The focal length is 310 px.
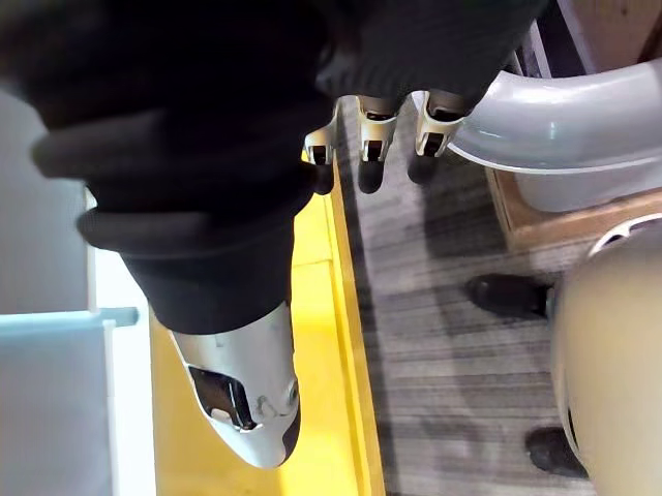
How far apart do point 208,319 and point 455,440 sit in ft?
2.103

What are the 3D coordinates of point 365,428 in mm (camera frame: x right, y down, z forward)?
(61, 240, 448)

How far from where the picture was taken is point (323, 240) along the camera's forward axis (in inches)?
18.94

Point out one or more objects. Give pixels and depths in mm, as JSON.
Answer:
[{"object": "white tub", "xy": [559, 115], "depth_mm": 150}]

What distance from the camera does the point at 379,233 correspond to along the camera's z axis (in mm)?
665

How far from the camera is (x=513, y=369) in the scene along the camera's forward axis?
0.529 meters

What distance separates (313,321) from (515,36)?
1.392 ft

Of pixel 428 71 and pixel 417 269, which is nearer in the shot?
pixel 428 71

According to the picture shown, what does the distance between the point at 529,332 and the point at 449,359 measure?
0.137 meters

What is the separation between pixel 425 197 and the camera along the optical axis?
0.625 meters

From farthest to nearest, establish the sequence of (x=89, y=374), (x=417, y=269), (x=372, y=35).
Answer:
1. (x=89, y=374)
2. (x=417, y=269)
3. (x=372, y=35)

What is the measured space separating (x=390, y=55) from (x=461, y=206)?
58.1 centimetres

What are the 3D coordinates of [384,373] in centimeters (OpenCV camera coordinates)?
(12.3, 22.8, 63.0)

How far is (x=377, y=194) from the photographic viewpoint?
67.7 cm

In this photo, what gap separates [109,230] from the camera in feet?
0.169

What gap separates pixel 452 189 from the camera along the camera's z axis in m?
0.602

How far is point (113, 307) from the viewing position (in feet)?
2.988

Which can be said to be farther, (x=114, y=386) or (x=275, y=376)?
(x=114, y=386)
